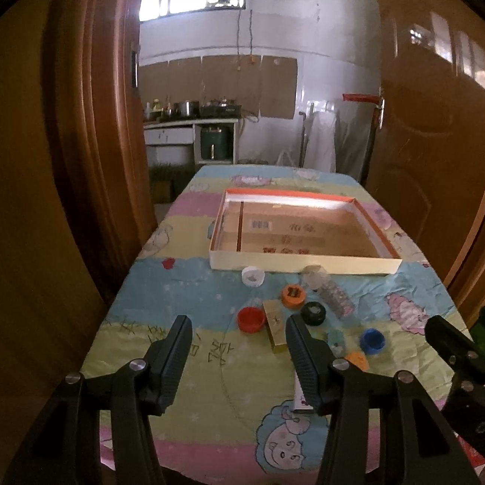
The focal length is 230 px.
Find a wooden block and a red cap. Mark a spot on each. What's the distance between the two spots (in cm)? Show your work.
Wooden block: pixel (276, 324), depth ≈ 23.6 cm
Red cap: pixel (252, 319), depth ≈ 24.7 cm
Offset across the image ≈ 2.6 cm
Depth offset = 24.7 - 23.6 = 1.1 cm
Total distance = √(offset across the image² + depth offset²) = √(2.6² + 1.1²) = 2.8 cm
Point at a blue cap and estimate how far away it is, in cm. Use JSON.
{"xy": [372, 339], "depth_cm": 22.0}
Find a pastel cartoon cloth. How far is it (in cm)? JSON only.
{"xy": [231, 428], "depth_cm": 16.1}
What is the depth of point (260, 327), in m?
0.244
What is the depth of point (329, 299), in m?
0.269
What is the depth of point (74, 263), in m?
0.215
